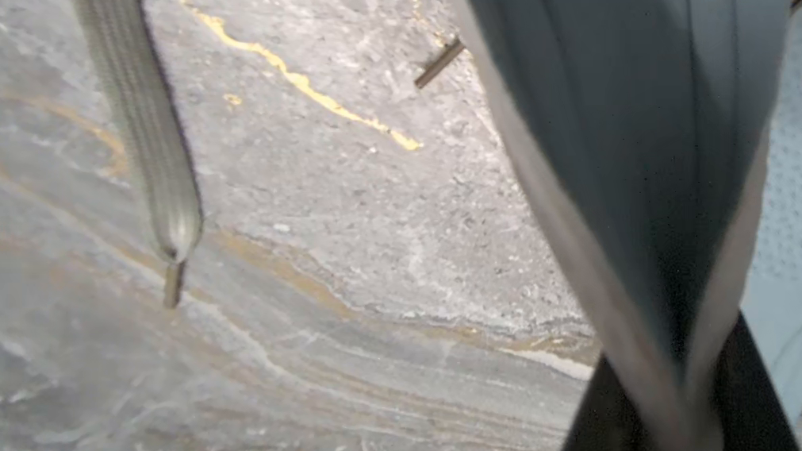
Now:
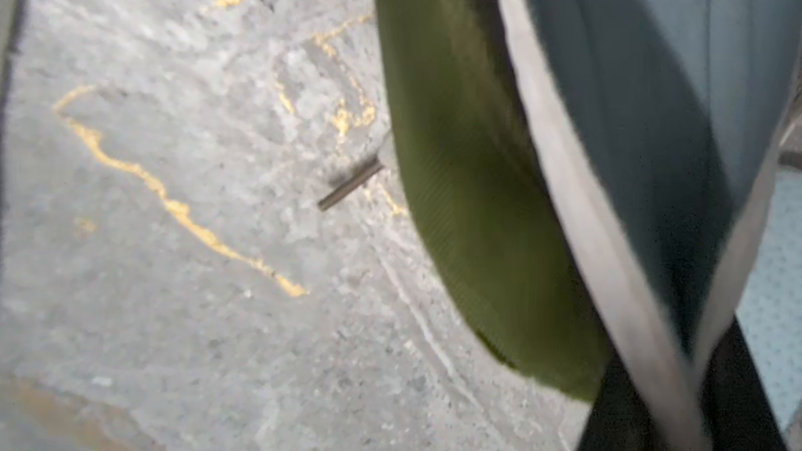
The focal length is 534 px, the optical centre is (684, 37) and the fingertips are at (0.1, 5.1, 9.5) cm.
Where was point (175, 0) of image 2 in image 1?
out of view
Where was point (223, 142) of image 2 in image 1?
[319, 17]
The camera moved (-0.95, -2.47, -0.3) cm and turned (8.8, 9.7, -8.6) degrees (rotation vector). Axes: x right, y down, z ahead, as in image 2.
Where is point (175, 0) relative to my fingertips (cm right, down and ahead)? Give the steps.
Same point in image 1: out of view, so can't triangulate
Depth ≈ 12.0 cm
Right of the camera = (x - centre x) * depth / focal length = (175 - 684) * 12.0 / 534 = -11.4 cm
Down from the camera = (y - centre y) * depth / focal length = (0 - 37) * 12.0 / 534 = -0.8 cm
Offset = (right, down, depth) - fingertips = (-11.4, -0.8, 12.0) - (0.1, 5.1, 9.5) = (-11.5, -5.9, 2.5) cm
Would closing now pinch that exact spot? no
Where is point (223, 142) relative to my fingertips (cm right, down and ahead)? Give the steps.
Same point in image 1: (319, 17)
Lens distortion: small
With the camera's turn undone = (319, 17) rotated by (-8.8, -9.7, 8.6) degrees = (171, 32)
Disparity in y = 32 - 142 = -110 px
Pixels from centre = 32 - 37 = -5 px
Depth = (focal length * move down - pixels from centre * move ahead) / disparity = (534 * (-2.47) - (-5) * (-0.3)) / (-110) = (-1318.98 - 1.5) / (-110) = -1320.48 / (-110) = 12.0 cm
Right of the camera ≈ -10.4 cm
Down from the camera ≈ 2.2 cm
Offset = (right, down, depth) - fingertips = (-10.4, 2.2, 12.0) - (0.1, 5.1, 9.5) = (-10.5, -2.9, 2.5) cm
Would closing now pinch that exact spot? no
